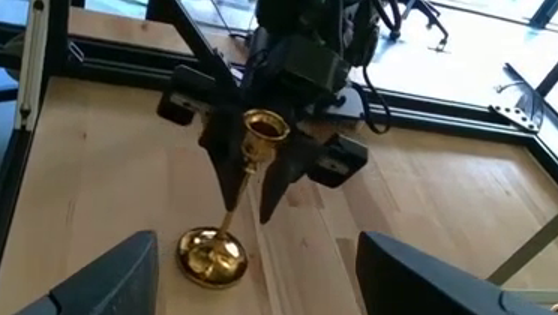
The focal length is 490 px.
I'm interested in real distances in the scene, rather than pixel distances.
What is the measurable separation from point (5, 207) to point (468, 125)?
65.4 cm

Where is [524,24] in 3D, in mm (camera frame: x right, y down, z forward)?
(1955, -1066, 4154)

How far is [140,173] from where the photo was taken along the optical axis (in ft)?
1.613

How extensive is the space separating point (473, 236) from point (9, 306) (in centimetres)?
50.0

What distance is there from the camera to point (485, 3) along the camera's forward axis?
400.7cm

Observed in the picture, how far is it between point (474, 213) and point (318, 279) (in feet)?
0.883

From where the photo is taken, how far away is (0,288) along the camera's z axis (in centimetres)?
34.9

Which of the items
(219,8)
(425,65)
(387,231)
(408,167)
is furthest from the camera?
(425,65)

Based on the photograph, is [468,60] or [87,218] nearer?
[87,218]

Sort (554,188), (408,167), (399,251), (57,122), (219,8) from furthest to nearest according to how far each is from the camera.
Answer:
(219,8) → (554,188) → (408,167) → (57,122) → (399,251)

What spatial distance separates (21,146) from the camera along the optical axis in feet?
1.521

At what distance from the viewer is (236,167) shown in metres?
0.373

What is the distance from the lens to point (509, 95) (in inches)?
127.42

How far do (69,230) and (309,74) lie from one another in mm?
246

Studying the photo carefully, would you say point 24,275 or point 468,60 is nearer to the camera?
point 24,275

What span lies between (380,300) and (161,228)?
0.377 m

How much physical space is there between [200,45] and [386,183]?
28.4cm

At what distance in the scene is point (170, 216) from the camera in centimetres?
46.2

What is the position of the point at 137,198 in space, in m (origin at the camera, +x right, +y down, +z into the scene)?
(-0.139, 0.041, 0.464)

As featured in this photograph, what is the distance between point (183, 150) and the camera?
541 millimetres

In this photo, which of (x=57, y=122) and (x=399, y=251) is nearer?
(x=399, y=251)

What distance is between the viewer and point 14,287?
35.4 cm

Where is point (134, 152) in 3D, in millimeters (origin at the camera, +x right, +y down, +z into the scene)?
(-157, -6, 511)
